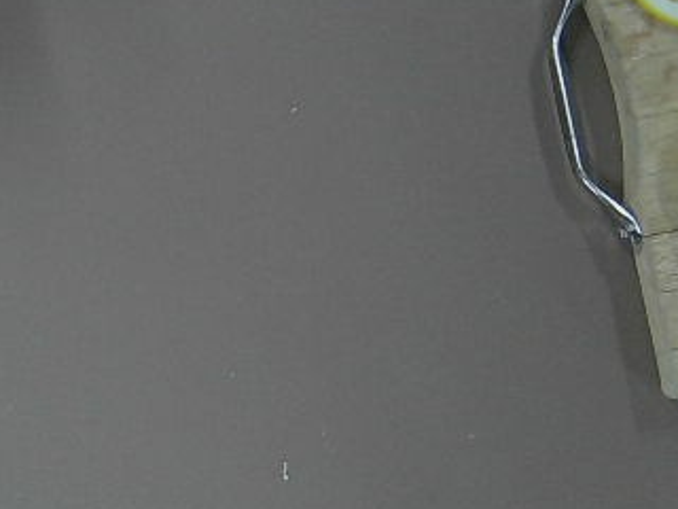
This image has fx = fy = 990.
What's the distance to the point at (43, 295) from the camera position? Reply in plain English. Relative to the camera, the point at (43, 295) sits at a depth of 0.389 m.
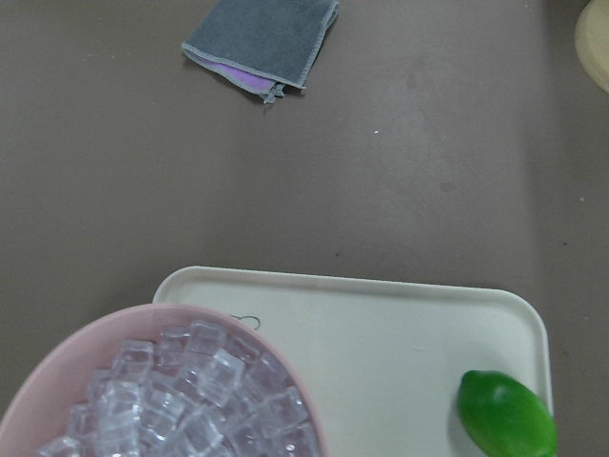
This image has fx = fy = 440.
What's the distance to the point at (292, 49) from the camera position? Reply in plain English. Relative to the camera, the point at (292, 49) sits at a depth of 0.437 m.
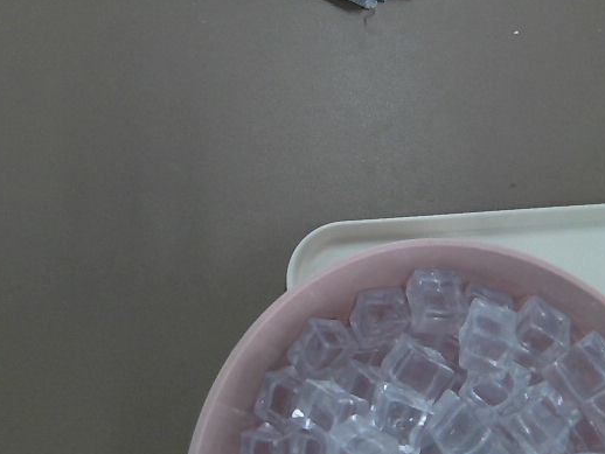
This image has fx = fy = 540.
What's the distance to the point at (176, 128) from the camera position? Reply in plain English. Relative to the camera, the point at (176, 128) sits at a depth of 0.358 m.
